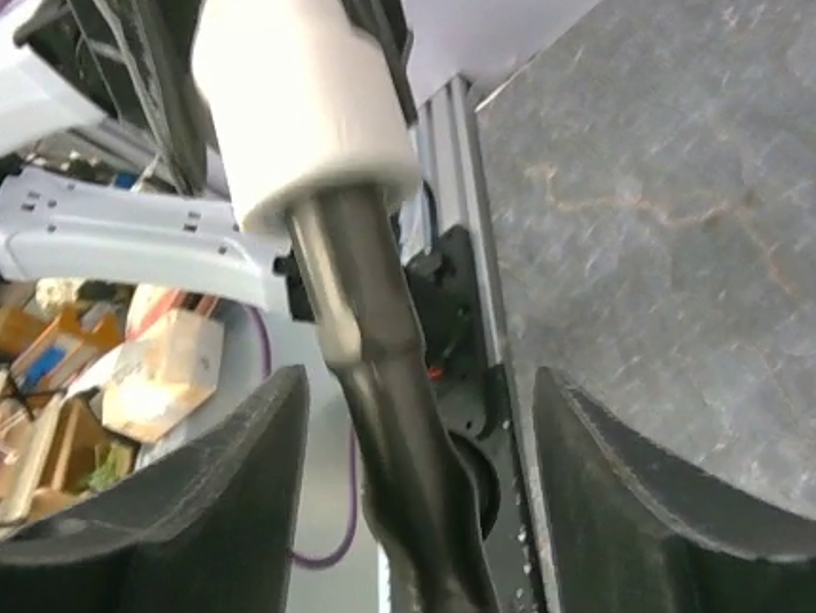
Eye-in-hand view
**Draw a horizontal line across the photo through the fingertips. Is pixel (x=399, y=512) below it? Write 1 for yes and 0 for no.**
1.

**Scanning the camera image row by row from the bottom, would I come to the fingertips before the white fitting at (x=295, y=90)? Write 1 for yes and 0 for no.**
1.

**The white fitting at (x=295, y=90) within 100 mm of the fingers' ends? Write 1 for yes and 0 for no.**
1

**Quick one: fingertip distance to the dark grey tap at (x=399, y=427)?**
Close to 3 cm.

